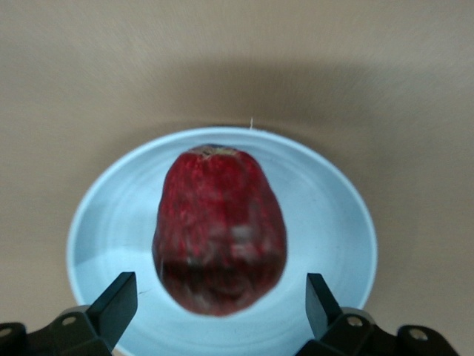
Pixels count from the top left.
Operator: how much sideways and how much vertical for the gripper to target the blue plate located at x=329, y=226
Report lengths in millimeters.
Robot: right: 72 mm and up: 28 mm
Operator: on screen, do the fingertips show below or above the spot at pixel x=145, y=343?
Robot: above
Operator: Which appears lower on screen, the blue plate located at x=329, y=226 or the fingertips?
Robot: the fingertips
